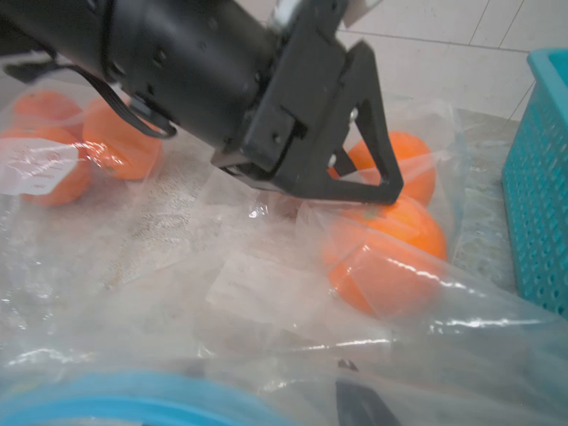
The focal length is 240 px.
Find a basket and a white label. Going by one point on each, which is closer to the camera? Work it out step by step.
Basket: pixel (549, 221), depth ≈ 16.8 cm
White label: pixel (13, 166), depth ≈ 21.8 cm
Compare the depths: 16.8 < 21.8
Closer: basket
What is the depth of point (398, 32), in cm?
41.3
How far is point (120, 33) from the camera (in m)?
0.090
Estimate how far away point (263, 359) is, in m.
0.168
